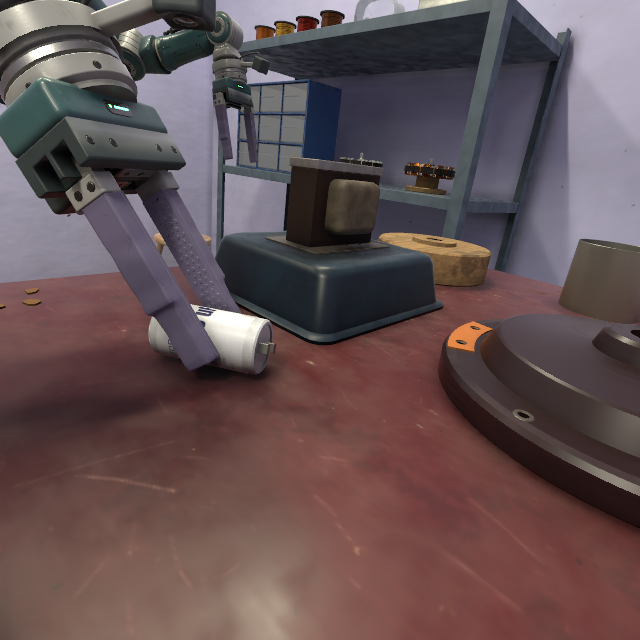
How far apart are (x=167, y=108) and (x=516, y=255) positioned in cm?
193.1

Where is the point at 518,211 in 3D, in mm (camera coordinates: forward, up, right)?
(1269, 340, 622)

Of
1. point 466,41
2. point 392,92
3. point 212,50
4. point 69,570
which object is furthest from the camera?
point 392,92

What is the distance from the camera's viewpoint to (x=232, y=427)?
19.4 centimetres

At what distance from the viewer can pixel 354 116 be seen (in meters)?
1.678

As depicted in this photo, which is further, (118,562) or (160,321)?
(160,321)

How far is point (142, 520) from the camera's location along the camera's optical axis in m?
0.140

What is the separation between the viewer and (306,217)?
1.135ft

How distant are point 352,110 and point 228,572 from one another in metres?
1.827

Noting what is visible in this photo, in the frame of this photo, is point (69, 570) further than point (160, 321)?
No

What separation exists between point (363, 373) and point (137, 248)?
0.492 ft

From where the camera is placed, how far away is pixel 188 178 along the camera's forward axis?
238.6 cm

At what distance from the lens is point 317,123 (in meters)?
1.404

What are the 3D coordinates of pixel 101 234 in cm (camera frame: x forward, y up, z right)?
(20.4, 4.3, -11.0)

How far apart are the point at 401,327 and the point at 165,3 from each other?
0.262m

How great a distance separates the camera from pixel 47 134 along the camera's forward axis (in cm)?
18.2

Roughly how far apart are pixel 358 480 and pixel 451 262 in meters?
0.373

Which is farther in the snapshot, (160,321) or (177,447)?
(160,321)

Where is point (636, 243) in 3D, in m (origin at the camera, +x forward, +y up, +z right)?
(1.108, 0.209, 0.866)

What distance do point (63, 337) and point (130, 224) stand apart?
0.109 meters

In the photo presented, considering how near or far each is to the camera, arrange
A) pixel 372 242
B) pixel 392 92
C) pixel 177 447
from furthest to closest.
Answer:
pixel 392 92 > pixel 372 242 > pixel 177 447

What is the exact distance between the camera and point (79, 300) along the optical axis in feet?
1.060

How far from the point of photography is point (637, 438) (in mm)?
177
